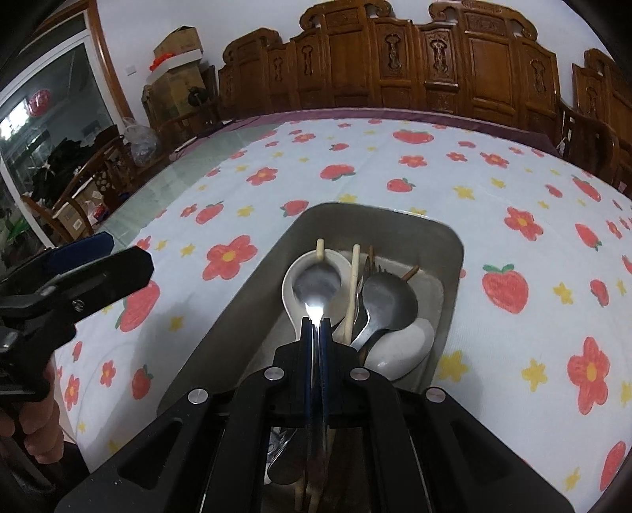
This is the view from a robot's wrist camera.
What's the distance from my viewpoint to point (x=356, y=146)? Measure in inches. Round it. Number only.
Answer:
15
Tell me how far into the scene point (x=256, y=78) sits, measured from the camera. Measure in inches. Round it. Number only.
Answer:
47
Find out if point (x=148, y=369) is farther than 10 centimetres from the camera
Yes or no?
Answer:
Yes
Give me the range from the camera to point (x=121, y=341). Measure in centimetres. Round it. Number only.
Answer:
21
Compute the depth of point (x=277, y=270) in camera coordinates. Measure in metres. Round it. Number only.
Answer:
0.17
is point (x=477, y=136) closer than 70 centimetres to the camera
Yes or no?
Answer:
Yes
